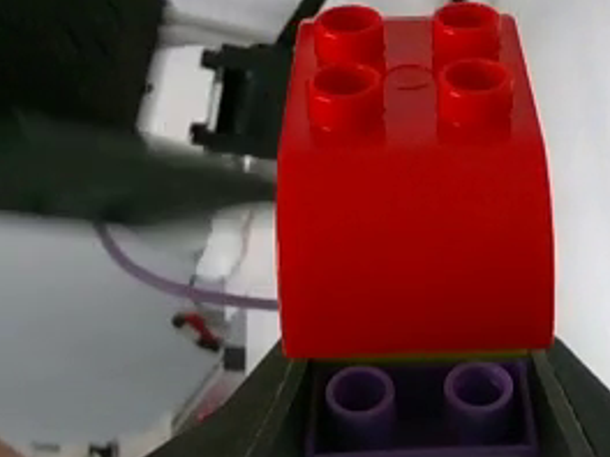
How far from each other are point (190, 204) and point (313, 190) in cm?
7.9

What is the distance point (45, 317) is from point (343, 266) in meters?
1.667

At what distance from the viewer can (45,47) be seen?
21.4 cm

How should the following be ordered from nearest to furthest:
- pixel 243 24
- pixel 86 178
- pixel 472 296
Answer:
pixel 472 296 → pixel 86 178 → pixel 243 24

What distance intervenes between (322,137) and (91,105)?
0.421 feet

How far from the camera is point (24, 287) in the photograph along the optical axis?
1.631m

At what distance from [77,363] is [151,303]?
0.729ft

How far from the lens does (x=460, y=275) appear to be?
0.340 feet

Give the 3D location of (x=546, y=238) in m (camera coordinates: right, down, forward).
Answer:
(0.028, 0.001, 0.102)

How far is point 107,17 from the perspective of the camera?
0.220 m

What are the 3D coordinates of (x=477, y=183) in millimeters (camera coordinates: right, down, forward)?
(20, -5, 103)

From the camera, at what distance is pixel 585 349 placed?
1.432 ft

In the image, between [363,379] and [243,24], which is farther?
[243,24]

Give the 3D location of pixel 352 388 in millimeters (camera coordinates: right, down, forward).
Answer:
(7, 22, 125)

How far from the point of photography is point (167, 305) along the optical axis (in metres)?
1.723

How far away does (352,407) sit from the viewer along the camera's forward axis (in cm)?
12.7

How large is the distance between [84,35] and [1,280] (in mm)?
1465

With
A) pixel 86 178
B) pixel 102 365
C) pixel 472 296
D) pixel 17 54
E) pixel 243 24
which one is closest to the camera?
pixel 472 296

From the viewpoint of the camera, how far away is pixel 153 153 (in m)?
0.182

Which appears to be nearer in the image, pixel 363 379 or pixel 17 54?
pixel 363 379

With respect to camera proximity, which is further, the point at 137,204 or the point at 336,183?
the point at 137,204

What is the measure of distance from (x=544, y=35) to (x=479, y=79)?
17.18 inches

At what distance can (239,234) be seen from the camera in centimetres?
111.2
